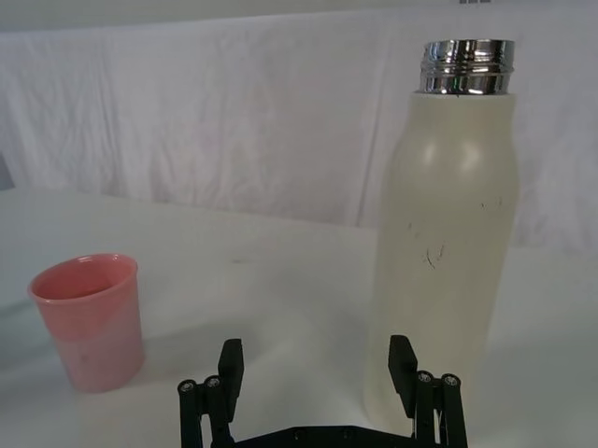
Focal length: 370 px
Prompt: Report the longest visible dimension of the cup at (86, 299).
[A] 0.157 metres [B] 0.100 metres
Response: B

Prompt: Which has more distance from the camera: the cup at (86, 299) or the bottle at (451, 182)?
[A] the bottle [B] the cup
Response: B

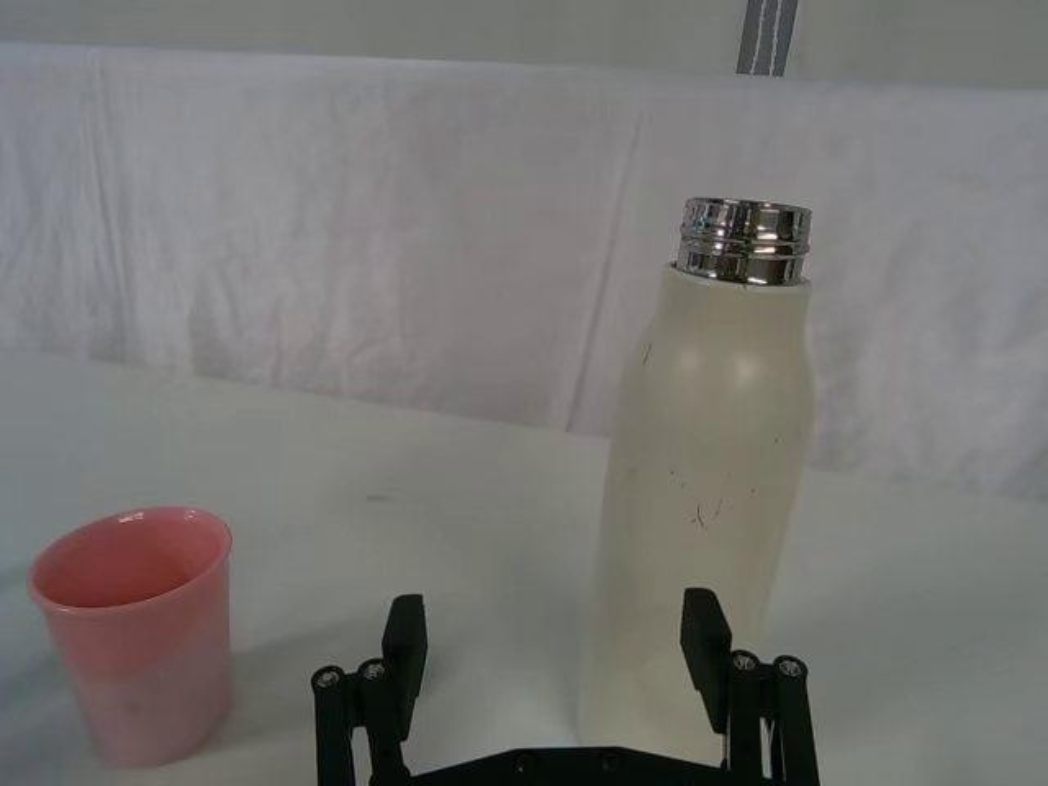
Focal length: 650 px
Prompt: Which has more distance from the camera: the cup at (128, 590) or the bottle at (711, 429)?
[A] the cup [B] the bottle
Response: A

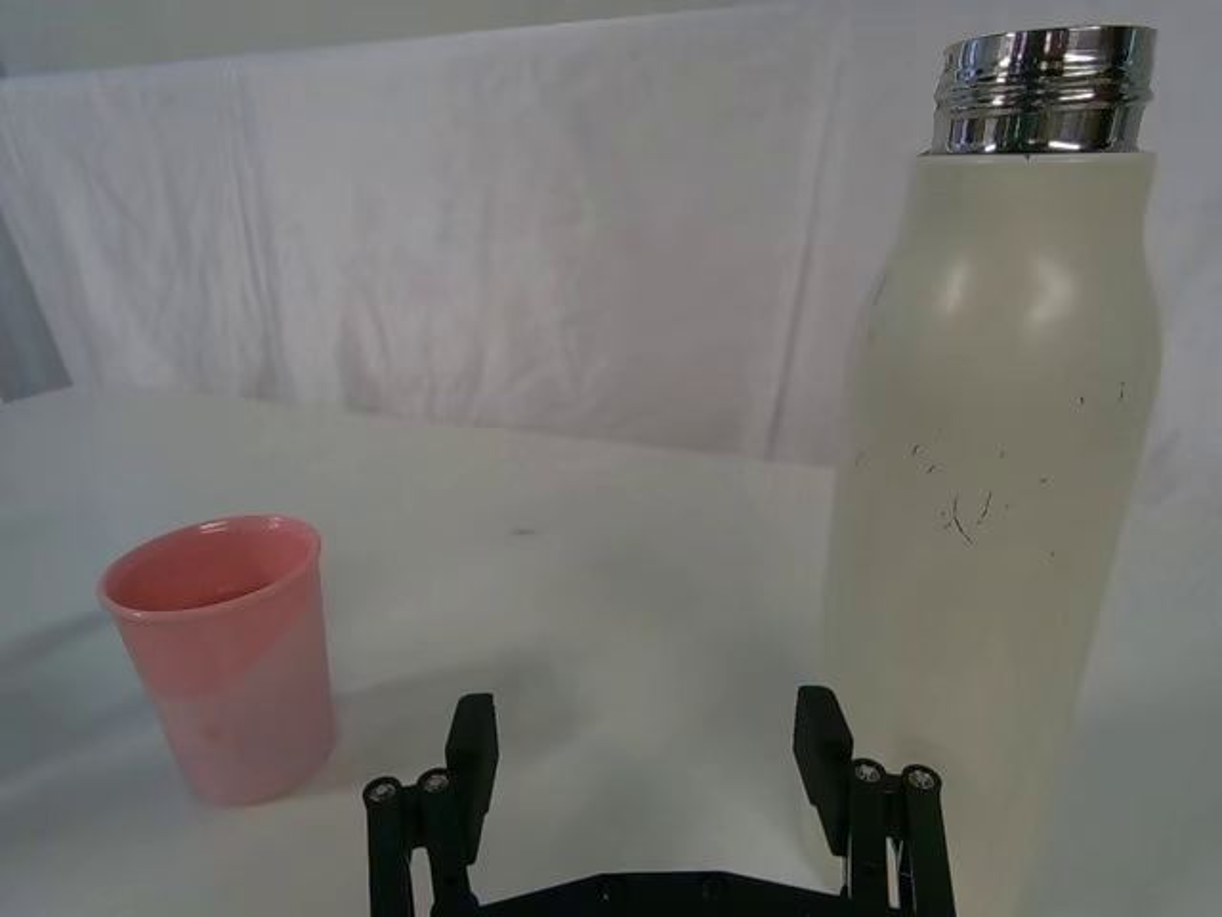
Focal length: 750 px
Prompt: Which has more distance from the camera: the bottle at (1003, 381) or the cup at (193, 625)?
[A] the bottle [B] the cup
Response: B

